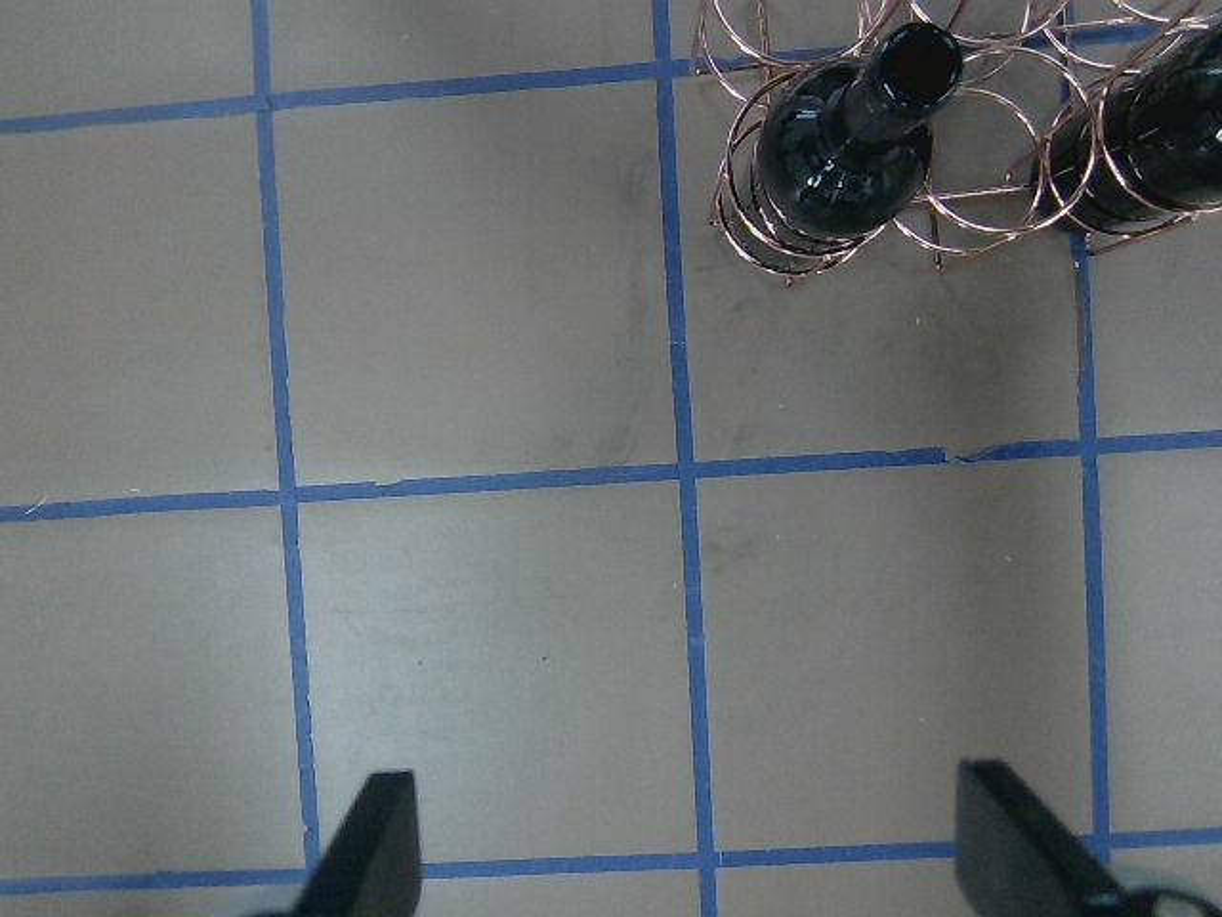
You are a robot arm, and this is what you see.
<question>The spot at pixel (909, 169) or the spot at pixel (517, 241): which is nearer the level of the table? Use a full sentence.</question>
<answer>The one that's lower is the spot at pixel (517, 241).</answer>
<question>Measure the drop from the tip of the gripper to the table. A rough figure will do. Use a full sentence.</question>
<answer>The tool tip's height over the table is 38cm.</answer>
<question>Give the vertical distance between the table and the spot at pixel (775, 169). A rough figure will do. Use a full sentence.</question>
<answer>Relative to the table, the height of the spot at pixel (775, 169) is 16cm.</answer>
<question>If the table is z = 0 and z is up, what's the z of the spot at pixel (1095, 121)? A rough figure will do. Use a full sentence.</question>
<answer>Relative to the table, the height of the spot at pixel (1095, 121) is 10cm.</answer>
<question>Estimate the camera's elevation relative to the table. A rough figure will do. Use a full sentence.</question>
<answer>The camera is 53cm above the table.</answer>
